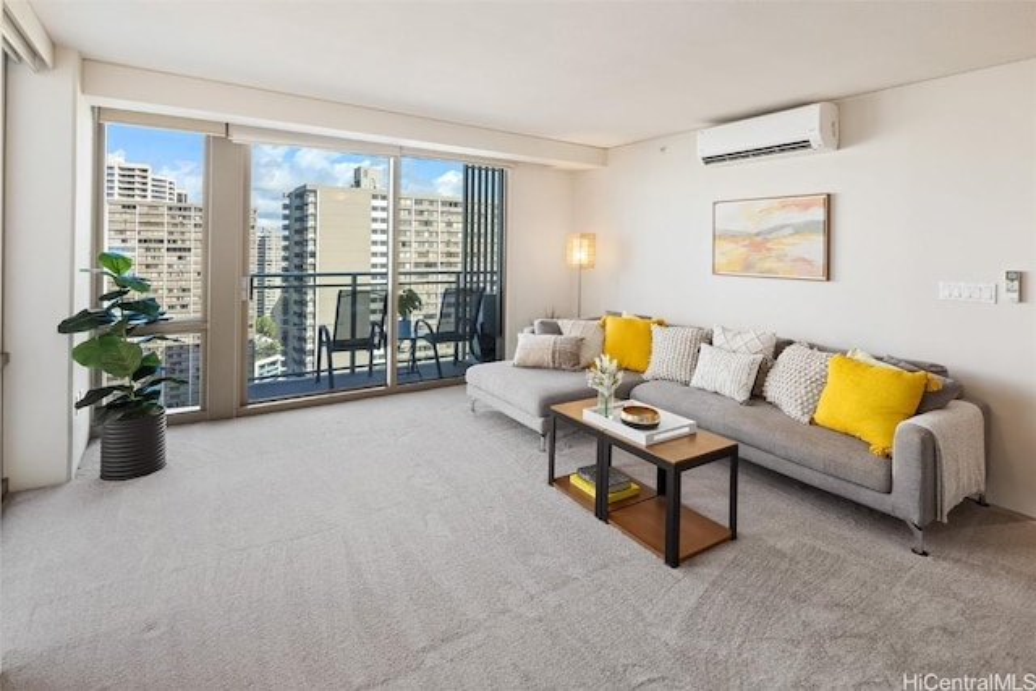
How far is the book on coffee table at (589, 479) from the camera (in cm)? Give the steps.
Endpoints: (572, 476), (630, 478)
True span ≈ 32.0 cm
Span in pixels = sqrt((630 - 572)^2 + (478 - 476)^2) = 58 px
Focal length ≈ 550 px
Distance = focal length * true span / span in pixels = 550 * 32.0 / 58 = 303.4 cm
